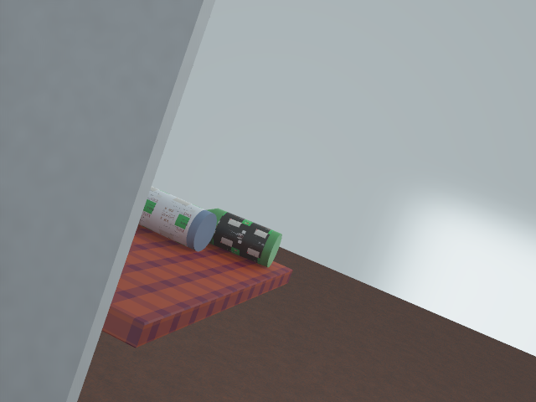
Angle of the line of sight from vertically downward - 83°
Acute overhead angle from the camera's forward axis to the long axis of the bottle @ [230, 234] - 79°
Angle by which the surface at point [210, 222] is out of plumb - 0°
